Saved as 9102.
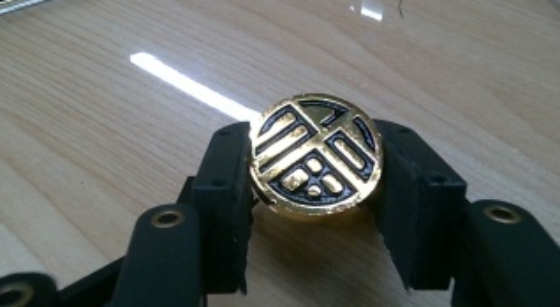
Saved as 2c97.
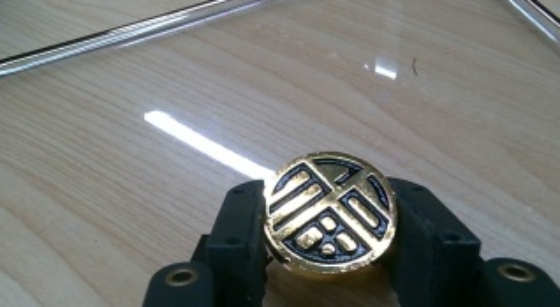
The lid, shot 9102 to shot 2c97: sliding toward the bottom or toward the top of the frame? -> toward the bottom
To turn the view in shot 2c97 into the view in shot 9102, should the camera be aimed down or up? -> down
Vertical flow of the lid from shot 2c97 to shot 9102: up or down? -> up
